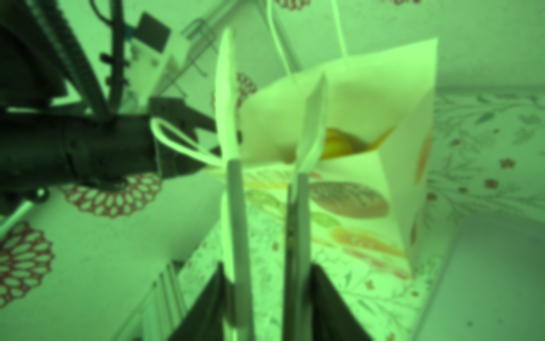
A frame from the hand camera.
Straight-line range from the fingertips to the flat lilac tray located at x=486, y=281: 313mm.
